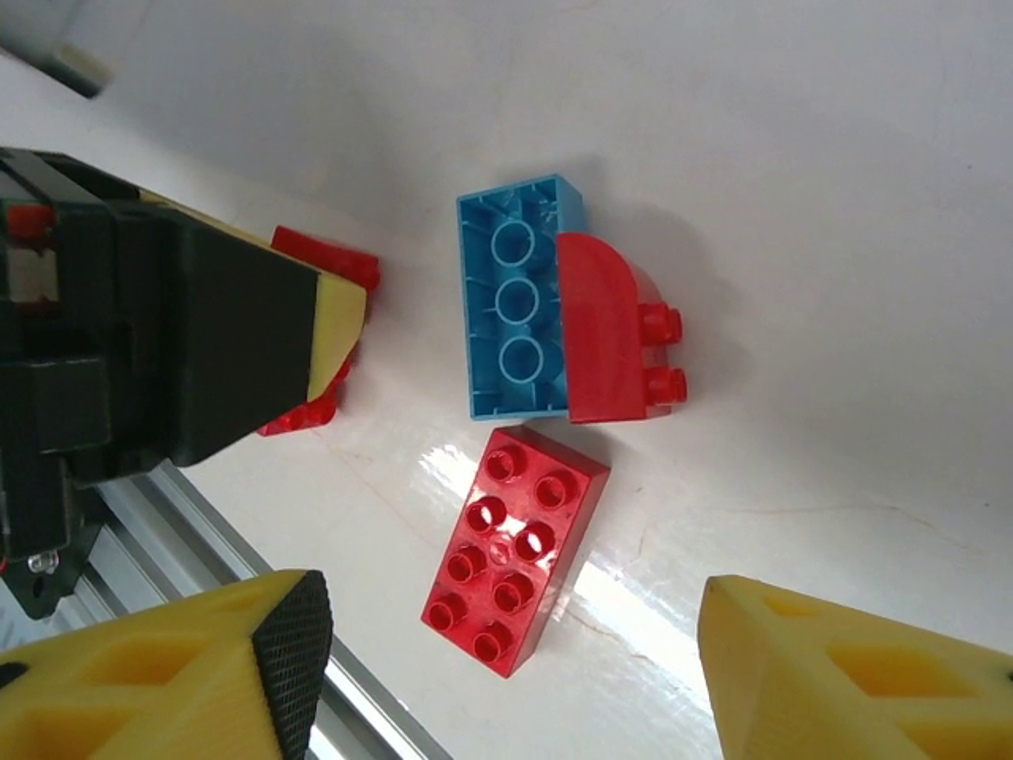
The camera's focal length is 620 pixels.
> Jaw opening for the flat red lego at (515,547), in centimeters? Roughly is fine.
Something like 3 cm.
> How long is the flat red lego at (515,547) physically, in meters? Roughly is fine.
Estimated 0.06 m.
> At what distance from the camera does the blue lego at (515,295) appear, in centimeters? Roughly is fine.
About 17 cm from the camera.
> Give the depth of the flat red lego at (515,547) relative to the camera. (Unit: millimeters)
Its depth is about 169 mm.
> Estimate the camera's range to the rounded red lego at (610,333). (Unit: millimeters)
Maybe 149 mm.
